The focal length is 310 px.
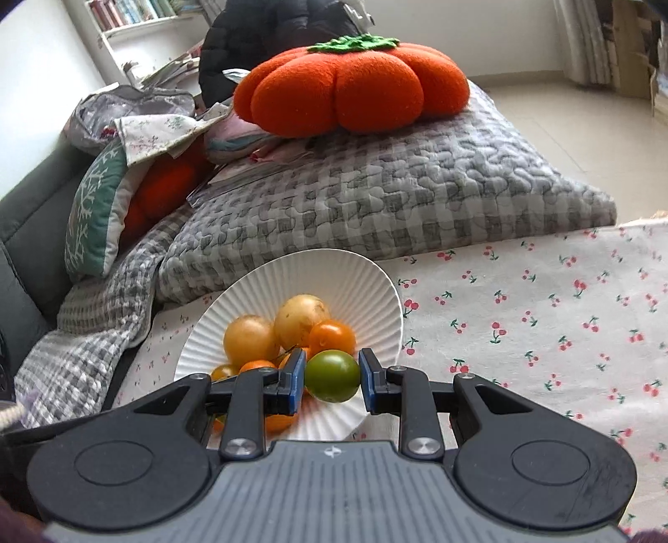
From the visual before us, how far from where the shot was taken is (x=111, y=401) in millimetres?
334

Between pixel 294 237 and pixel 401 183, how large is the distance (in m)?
0.125

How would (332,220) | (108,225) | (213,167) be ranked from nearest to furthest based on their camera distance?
(332,220)
(108,225)
(213,167)

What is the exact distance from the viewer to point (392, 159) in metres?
0.314

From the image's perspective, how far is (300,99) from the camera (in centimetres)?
32.9

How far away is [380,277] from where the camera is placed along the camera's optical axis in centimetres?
23.8

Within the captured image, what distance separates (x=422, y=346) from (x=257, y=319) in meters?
0.138

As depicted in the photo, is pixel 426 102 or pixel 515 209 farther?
pixel 426 102

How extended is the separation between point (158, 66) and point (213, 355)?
1.973 meters

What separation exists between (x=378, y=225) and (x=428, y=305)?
0.094m

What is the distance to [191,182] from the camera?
57.0 cm

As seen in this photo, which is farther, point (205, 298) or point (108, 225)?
point (108, 225)

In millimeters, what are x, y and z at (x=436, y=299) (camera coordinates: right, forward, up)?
(89, 250, -13)

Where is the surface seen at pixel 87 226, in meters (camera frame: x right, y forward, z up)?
(-0.441, 0.434, 0.105)

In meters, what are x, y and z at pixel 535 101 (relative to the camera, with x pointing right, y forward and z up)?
(1.184, 1.265, 1.047)

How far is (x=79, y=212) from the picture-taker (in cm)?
44.3

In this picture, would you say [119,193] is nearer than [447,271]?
No

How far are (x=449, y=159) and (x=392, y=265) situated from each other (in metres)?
0.124

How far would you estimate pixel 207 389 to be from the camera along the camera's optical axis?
0.084 m

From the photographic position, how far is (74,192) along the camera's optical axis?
2.269 feet

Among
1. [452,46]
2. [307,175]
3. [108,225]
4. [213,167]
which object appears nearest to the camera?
[307,175]

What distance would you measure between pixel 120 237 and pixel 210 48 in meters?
0.856

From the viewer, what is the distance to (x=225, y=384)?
9.1 centimetres
